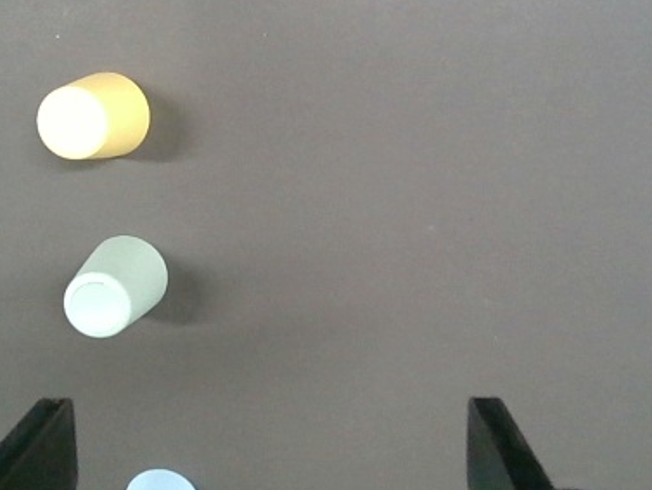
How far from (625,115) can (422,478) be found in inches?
15.39

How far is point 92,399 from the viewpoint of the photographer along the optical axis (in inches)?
25.97

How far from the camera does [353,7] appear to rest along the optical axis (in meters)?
0.558

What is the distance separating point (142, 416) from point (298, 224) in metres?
0.248

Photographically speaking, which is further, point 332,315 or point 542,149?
point 332,315

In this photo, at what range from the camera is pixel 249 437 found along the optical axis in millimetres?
669

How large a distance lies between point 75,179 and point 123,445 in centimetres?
26.9

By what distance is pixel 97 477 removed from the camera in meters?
0.682

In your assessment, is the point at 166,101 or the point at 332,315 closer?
the point at 166,101

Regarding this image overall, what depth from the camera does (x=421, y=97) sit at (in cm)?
57.9

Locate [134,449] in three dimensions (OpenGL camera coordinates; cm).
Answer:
(-19.0, -20.1, -67.4)

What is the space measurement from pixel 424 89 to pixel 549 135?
0.117m

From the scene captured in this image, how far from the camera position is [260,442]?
670mm

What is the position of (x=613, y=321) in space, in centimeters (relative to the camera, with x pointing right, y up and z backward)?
(26.4, -6.9, -63.3)

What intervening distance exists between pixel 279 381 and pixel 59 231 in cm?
25.1

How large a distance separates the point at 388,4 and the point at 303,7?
72 millimetres

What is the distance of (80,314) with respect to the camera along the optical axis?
1.767 feet

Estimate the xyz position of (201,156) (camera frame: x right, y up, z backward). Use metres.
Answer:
(-0.112, 0.080, -0.595)

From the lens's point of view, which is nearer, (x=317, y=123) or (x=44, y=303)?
(x=317, y=123)

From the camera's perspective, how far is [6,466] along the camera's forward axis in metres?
0.123

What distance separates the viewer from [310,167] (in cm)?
59.6
